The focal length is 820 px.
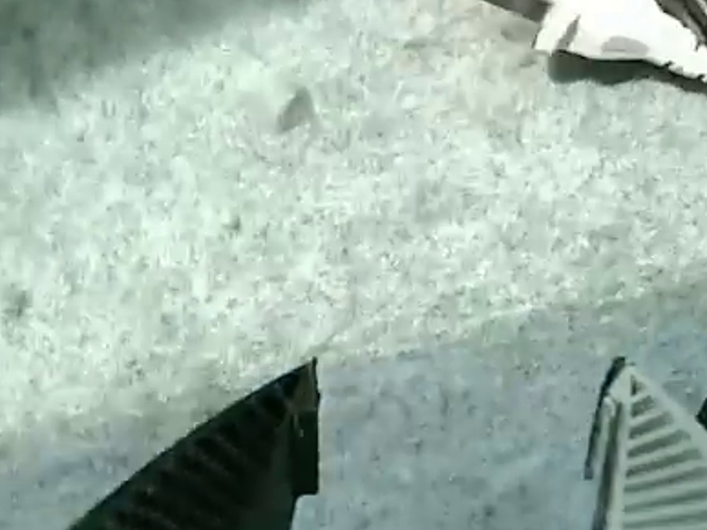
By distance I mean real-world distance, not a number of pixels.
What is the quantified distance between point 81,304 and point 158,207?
0.103 feet

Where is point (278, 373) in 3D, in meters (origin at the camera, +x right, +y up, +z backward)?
(-0.018, -0.026, -0.200)

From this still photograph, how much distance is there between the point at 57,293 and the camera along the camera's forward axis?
0.20m

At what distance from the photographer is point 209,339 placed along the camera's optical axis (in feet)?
0.66

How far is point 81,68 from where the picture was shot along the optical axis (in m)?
0.20

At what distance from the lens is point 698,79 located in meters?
0.18

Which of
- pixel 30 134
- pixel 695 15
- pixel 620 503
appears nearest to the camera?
pixel 620 503

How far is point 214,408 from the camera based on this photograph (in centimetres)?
20.3

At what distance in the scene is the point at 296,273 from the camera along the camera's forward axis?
19.6 cm

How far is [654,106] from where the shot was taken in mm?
181

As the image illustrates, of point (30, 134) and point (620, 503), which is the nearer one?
point (620, 503)

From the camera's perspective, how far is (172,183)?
0.646 ft

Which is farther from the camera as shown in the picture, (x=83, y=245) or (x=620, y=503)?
(x=83, y=245)

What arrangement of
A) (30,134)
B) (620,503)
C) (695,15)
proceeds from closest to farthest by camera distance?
(620,503) → (695,15) → (30,134)

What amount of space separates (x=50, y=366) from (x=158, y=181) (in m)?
0.06

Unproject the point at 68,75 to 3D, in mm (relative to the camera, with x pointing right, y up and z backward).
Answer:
(-67, 45, -197)

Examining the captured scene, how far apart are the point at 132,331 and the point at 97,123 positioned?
51 mm

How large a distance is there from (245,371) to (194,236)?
0.115 feet

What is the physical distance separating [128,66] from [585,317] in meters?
0.12

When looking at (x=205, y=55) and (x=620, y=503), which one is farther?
(x=205, y=55)

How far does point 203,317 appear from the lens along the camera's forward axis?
7.87 inches

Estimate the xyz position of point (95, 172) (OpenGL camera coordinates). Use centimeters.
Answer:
(-6.2, 2.2, -19.9)

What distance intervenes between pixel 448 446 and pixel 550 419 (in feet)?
0.08
